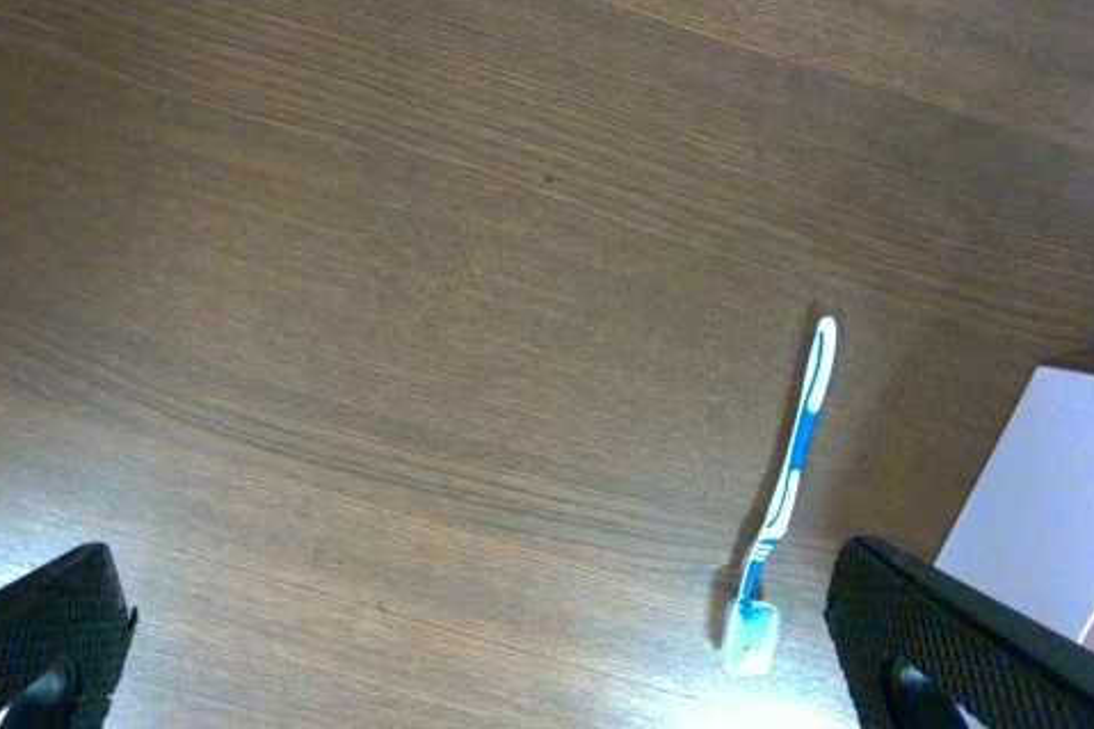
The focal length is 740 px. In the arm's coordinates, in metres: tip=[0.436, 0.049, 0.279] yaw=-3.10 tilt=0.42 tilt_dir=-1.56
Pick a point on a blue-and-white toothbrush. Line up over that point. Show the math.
Blue-and-white toothbrush: pixel (750, 636)
Spot straight below the gripper: (476, 363)
Error right in the picture ≈ 0.145 m
Error up in the picture ≈ -0.144 m
Picture right, in the arm's axes = (cos(yaw), sin(yaw)) = (cos(-3.10), sin(-3.10)) = (-0.999, -0.042)
Picture up, in the arm's axes = (-sin(yaw), cos(yaw)) = (0.042, -0.999)
Move = error right · picture right + error up · picture up = 0.145 · (-0.999, -0.042) + (-0.144) · (0.042, -0.999) = (-0.151, 0.138) m
Target = tip + move = (0.436, 0.049) + (-0.151, 0.138) = (0.285, 0.187) m
Distance to move = √((-0.151)² + 0.138²) = 0.205 m
Lined up before the move (within 0.02 m)? 0.205 ≥ 0.02, so no
